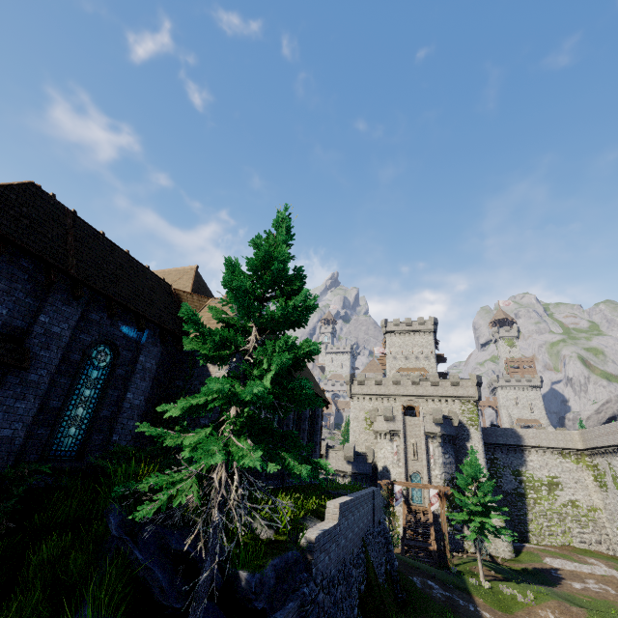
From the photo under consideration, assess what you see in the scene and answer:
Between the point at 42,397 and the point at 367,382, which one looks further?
the point at 367,382

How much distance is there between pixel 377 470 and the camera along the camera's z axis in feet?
157

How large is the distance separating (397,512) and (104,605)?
4603 cm

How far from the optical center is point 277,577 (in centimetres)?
740

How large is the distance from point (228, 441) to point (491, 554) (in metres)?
49.5

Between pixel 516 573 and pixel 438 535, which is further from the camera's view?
pixel 438 535

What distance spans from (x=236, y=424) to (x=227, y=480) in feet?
3.73

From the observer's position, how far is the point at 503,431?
51594 millimetres

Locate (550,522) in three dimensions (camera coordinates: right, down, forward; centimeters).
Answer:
(3518, 3111, 4494)

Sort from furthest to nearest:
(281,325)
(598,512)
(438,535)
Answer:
(598,512), (438,535), (281,325)

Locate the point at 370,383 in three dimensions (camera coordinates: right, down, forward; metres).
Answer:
(10.65, 12.99, 53.66)

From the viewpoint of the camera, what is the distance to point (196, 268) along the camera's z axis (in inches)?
1183

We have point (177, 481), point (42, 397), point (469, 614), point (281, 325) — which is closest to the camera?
point (177, 481)

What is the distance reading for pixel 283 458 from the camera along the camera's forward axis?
591 cm

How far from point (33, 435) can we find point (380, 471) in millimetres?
46187

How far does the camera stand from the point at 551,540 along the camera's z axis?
43750mm

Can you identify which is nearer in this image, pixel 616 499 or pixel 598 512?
pixel 616 499

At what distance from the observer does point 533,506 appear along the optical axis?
46500mm

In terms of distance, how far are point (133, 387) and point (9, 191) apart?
24.6 feet

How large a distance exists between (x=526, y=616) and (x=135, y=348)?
32227mm

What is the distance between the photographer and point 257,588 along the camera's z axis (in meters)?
6.42

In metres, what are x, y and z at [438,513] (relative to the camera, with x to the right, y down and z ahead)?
(17.05, 26.81, 40.56)

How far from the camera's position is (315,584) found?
8.70m
